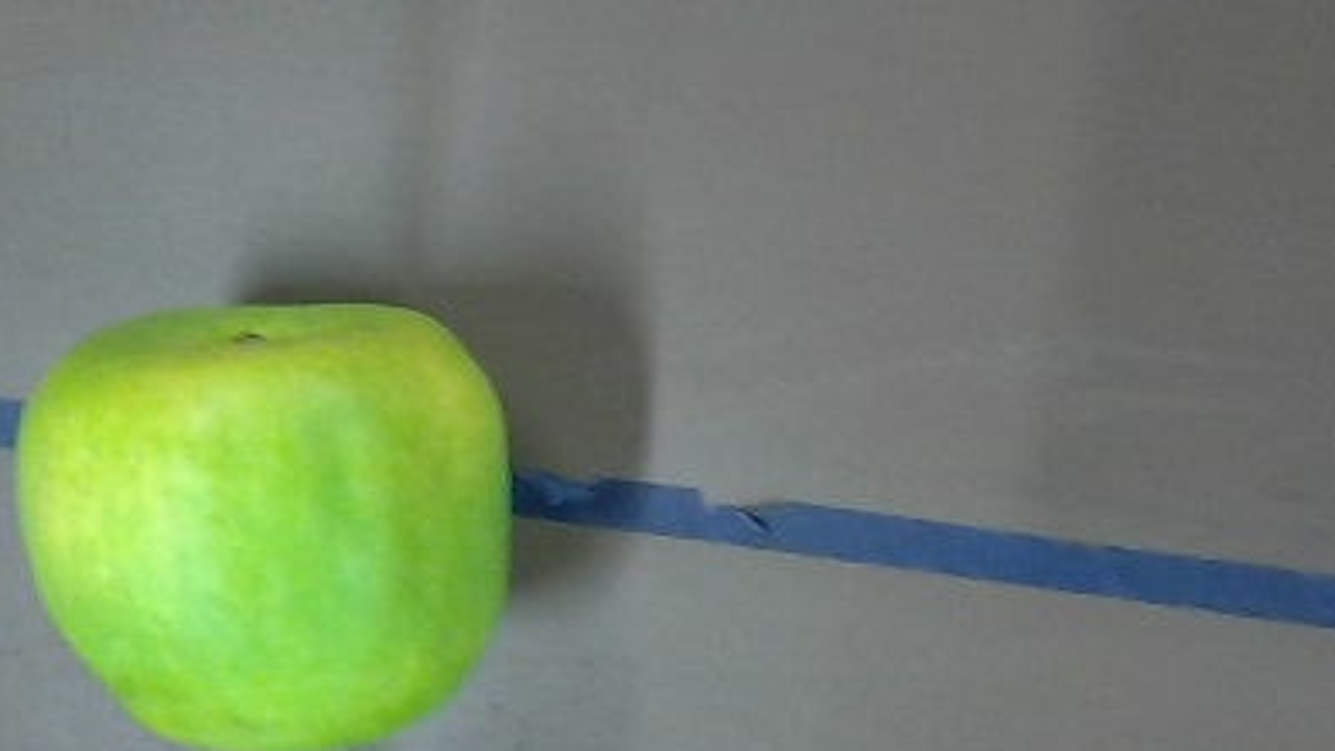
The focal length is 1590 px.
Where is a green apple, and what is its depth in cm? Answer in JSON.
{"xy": [264, 489], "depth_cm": 23.2}
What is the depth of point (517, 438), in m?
0.291
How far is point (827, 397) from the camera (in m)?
0.282
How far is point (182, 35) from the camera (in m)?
0.285
